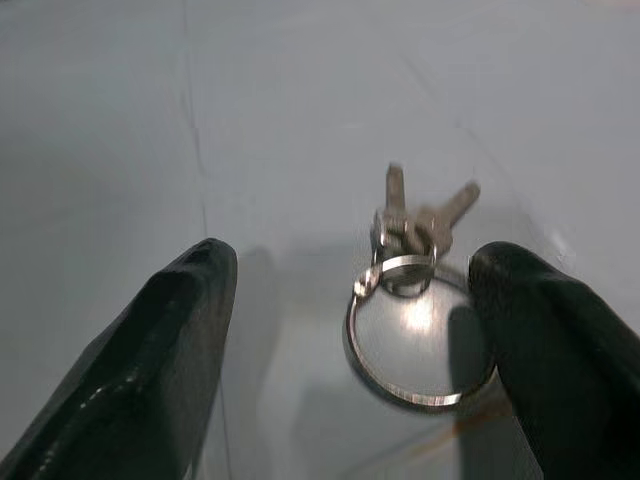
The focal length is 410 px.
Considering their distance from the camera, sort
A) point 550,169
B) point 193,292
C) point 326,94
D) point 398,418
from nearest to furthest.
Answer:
point 193,292, point 398,418, point 550,169, point 326,94

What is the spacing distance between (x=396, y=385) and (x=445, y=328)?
0.069 ft

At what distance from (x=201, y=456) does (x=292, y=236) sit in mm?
64

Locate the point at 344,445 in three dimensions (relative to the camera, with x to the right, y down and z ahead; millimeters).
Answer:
(6, 47, 91)

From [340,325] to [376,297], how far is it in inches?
0.53

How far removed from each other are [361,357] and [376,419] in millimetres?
14

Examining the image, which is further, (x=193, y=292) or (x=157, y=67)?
(x=157, y=67)

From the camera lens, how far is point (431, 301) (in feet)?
0.369

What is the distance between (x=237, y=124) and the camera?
16.7 centimetres

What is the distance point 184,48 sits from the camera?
0.215 metres

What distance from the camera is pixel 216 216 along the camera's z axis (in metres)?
0.136

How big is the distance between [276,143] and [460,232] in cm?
7.6

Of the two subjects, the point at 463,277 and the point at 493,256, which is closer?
the point at 493,256

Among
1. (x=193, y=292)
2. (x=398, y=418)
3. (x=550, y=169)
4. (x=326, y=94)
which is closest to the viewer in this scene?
(x=193, y=292)

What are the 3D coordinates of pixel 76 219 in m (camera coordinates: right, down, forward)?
(-0.082, -0.005, 0.139)

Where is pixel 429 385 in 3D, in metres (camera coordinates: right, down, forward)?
(0.027, 0.036, 0.097)

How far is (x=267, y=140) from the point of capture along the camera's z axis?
0.158m

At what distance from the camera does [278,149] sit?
0.506ft

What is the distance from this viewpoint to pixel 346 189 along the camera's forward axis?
0.138 metres

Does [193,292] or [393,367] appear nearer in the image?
[193,292]

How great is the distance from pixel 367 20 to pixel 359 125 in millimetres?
99

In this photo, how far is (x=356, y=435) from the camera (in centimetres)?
9.2

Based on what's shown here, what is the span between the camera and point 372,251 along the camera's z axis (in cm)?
12.4
